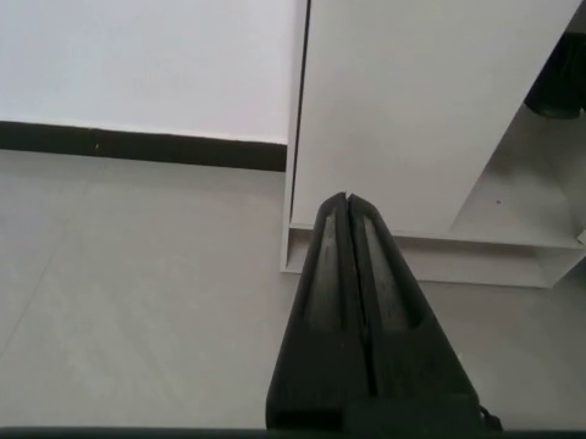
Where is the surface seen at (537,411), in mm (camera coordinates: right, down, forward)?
(421, 332, 643)

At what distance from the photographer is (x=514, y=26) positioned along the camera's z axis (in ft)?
1.28

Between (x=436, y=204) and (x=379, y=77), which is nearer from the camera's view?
(x=379, y=77)

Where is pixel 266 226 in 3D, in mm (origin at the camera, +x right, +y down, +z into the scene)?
(-55, 14, 808)

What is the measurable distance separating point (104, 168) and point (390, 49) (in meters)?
0.68

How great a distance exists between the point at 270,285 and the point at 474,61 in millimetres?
495

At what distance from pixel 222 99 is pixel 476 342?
0.67 metres

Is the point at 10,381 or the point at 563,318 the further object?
the point at 563,318

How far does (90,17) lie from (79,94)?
6.34 inches

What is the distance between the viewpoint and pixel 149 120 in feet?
2.70

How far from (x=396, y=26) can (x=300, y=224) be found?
32.5 centimetres

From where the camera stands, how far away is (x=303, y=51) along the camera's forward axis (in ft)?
1.37

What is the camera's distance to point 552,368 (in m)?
0.69

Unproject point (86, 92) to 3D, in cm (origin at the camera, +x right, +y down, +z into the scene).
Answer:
(-40.4, -24.9, 78.2)

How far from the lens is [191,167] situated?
2.879 ft

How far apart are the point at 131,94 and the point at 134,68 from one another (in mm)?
56

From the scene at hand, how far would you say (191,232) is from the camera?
0.79 meters

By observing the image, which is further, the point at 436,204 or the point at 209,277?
the point at 209,277

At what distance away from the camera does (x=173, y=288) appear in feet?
2.35

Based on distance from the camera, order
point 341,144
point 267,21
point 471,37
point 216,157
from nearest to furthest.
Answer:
point 471,37, point 341,144, point 267,21, point 216,157

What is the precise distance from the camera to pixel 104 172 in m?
0.86

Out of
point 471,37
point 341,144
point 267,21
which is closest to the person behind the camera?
point 471,37

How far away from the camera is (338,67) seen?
430 mm
